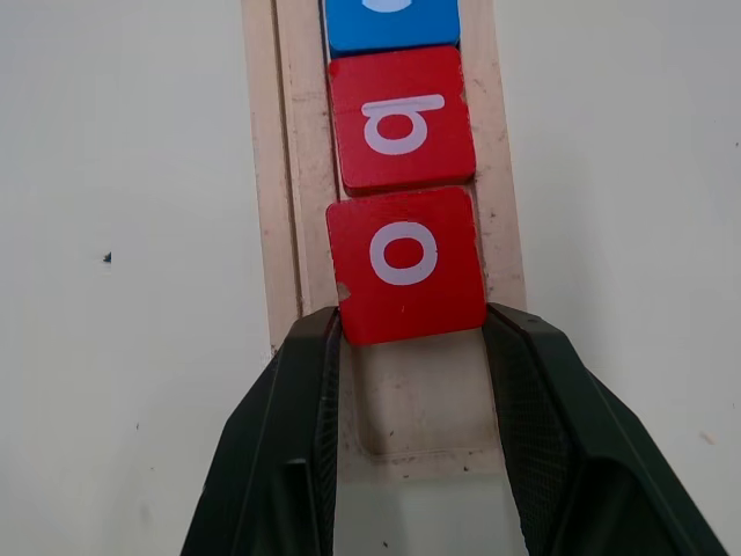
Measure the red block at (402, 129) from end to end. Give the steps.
Real span ~ 3.2 cm
Endpoints: (393, 53), (410, 185)
Span in the image = sqrt((410 - 393)**2 + (185 - 53)**2) = 133 px
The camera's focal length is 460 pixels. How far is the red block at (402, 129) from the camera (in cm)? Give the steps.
Depth = focal length * real span / span in the image = 460 * 3.2 / 133 = 11.1 cm
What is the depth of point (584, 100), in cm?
11.7
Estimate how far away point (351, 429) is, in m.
0.109
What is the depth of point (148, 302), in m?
0.114
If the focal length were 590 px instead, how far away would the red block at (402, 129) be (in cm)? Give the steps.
Depth = focal length * real span / span in the image = 590 * 3.2 / 133 = 14.2 cm
